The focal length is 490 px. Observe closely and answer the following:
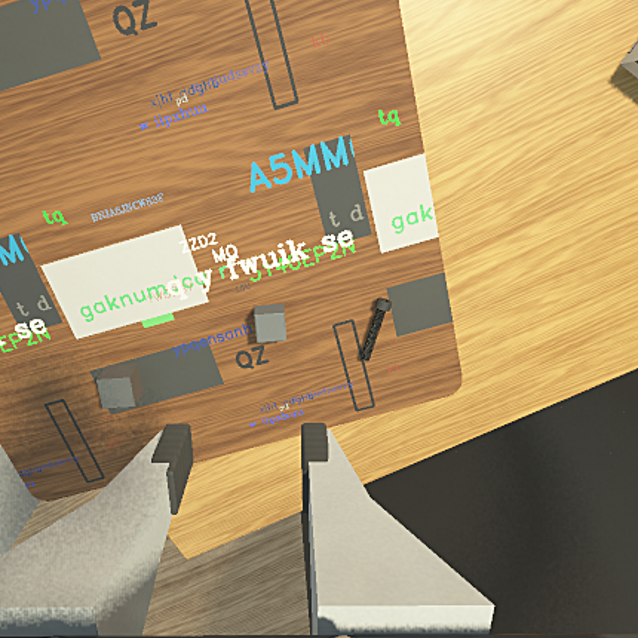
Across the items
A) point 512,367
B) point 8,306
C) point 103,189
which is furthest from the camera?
point 512,367

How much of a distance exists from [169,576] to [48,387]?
1.406 meters

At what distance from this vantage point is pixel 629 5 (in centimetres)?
33.3

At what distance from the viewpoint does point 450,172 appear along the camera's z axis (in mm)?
360

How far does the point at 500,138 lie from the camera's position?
0.355m

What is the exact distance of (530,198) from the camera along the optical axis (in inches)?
14.64

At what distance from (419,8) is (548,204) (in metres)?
0.165

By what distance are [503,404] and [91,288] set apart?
1.163 feet

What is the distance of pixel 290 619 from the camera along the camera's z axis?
164.8 cm

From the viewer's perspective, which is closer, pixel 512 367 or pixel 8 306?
pixel 8 306

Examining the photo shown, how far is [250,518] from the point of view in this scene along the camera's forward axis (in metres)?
0.454

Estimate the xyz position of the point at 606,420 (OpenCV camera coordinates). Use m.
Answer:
(0.468, 0.167, 0.822)

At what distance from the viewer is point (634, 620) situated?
1.837 ft

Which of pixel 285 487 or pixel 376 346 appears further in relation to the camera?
pixel 285 487

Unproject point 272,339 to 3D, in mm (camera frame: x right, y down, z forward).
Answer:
(-36, 15, 367)

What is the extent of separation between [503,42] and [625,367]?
0.282 meters

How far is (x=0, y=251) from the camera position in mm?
348
